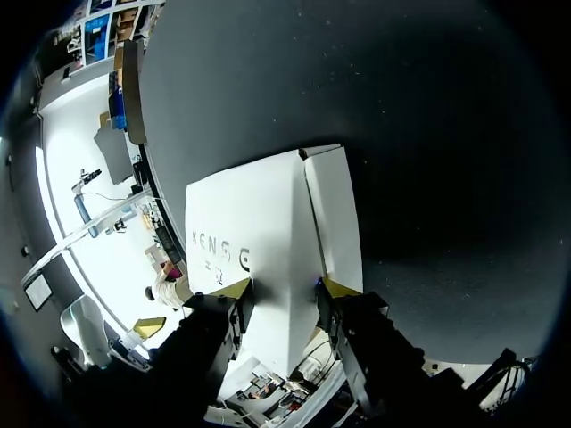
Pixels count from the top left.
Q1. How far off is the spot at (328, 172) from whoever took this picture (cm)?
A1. About 9.7 centimetres.

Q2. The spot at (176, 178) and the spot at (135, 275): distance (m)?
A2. About 3.354 metres.

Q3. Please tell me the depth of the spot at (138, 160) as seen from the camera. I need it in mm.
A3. About 992 millimetres.

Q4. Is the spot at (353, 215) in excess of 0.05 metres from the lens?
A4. Yes.

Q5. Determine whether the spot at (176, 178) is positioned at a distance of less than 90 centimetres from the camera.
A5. Yes.

